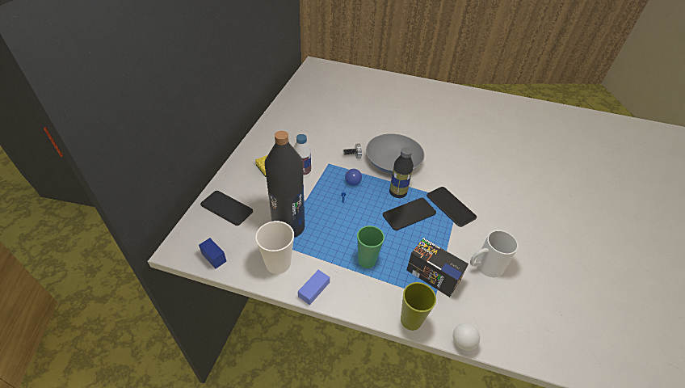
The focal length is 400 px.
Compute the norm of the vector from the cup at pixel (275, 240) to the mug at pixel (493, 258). 53.1 cm
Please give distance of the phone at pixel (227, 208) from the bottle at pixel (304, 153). 26.8 cm
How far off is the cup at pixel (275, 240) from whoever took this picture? 98.5 cm
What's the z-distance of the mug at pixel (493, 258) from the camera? 95.2 cm
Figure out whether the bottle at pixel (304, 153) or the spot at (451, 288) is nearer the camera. the spot at (451, 288)
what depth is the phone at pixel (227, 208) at 110.9 cm
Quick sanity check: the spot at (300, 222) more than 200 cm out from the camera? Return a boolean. false
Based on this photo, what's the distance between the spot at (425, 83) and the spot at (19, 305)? 187.3 cm
